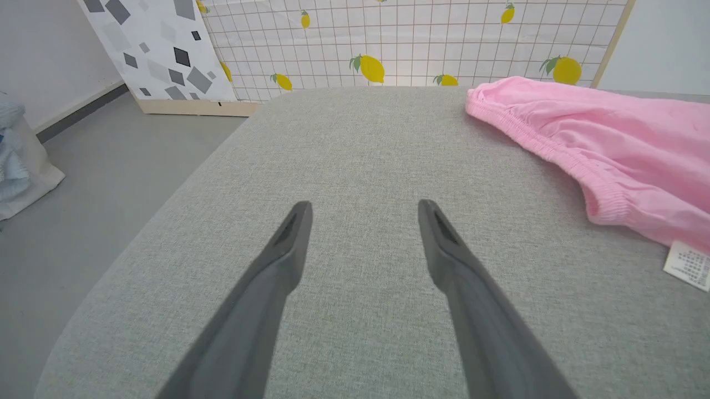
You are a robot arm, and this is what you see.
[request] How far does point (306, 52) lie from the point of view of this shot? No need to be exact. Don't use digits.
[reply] Ninety-two centimetres
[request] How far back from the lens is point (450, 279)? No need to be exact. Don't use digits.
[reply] Eight centimetres
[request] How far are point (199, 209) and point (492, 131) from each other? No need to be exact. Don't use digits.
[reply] Thirty-two centimetres
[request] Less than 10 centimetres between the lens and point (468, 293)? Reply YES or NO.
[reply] YES
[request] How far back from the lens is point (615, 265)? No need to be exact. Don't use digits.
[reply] Eighteen centimetres
